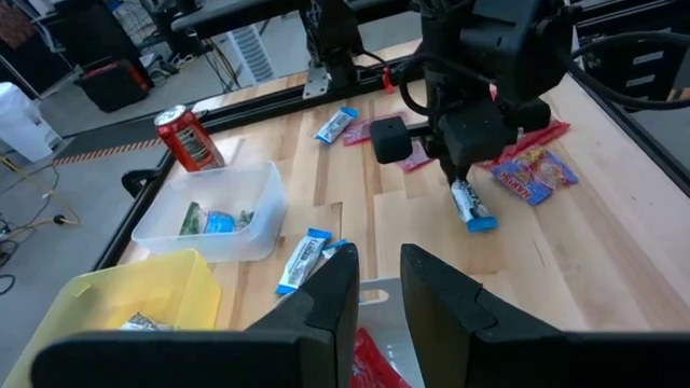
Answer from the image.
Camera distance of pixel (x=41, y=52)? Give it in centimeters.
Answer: 436.7 centimeters.
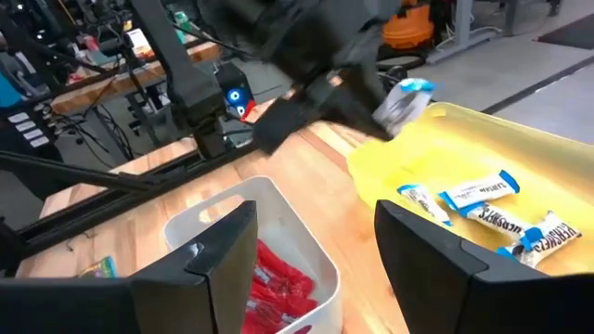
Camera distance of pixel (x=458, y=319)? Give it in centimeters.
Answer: 6.3 centimeters.
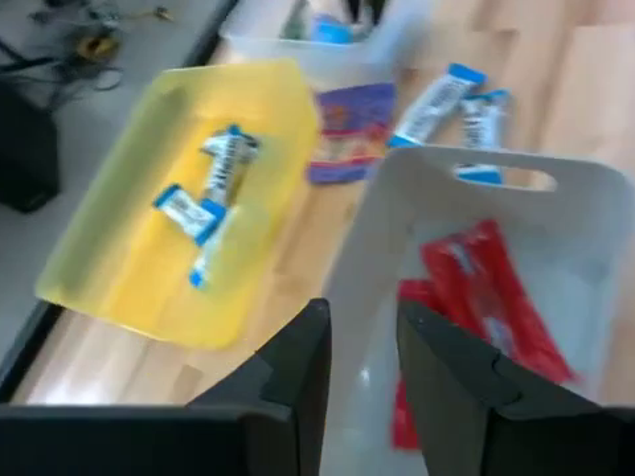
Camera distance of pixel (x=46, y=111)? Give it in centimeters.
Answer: 264.1 centimeters.
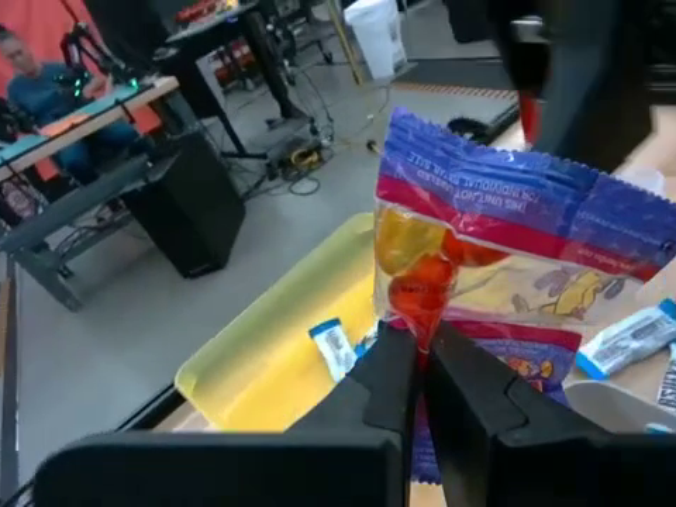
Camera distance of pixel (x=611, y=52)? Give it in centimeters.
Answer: 11.6 centimeters.
